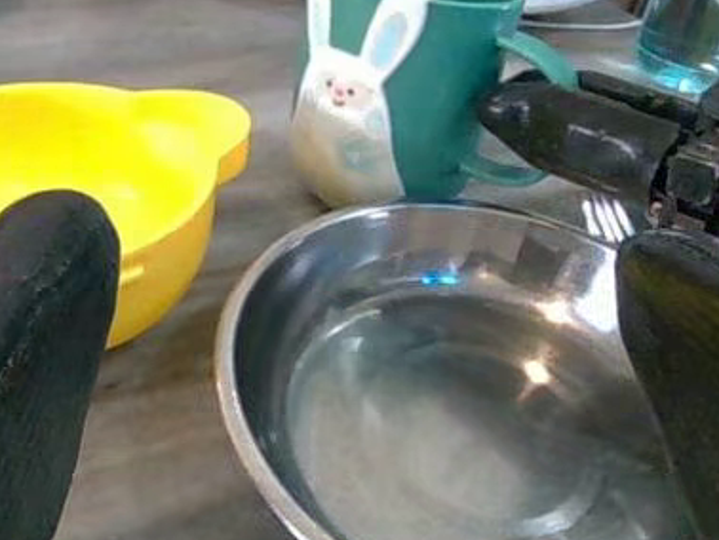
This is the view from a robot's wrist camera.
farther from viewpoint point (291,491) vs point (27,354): point (291,491)
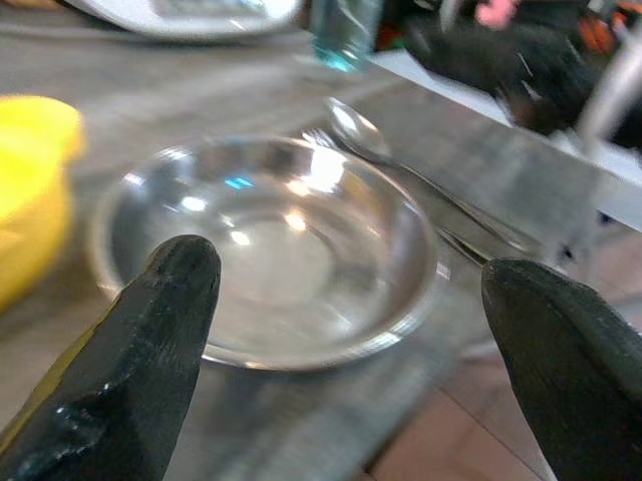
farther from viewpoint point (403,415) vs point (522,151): point (522,151)
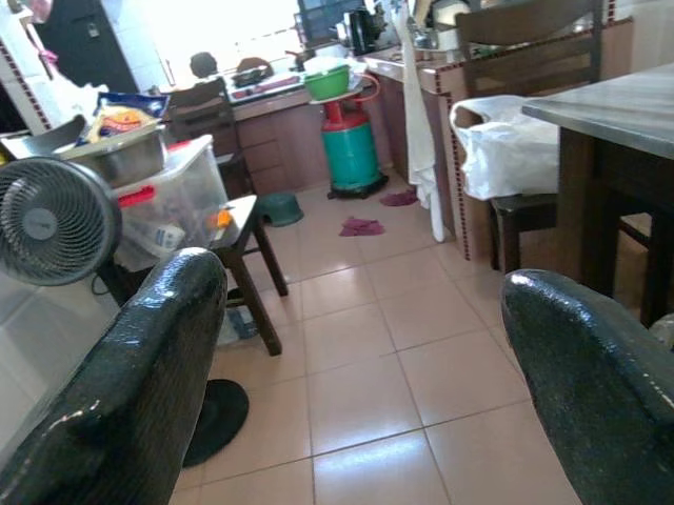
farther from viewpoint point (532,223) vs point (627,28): point (627,28)
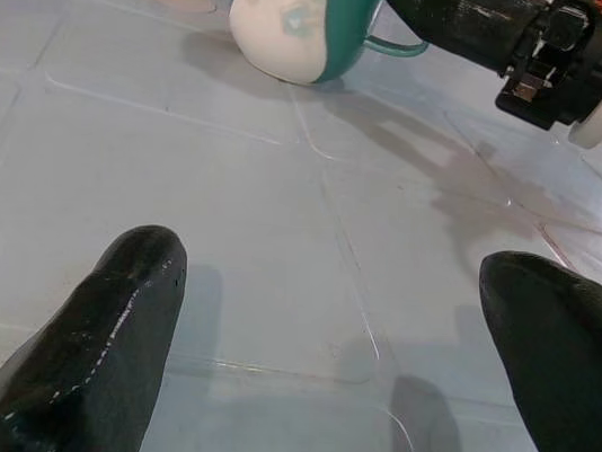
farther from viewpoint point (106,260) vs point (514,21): point (514,21)
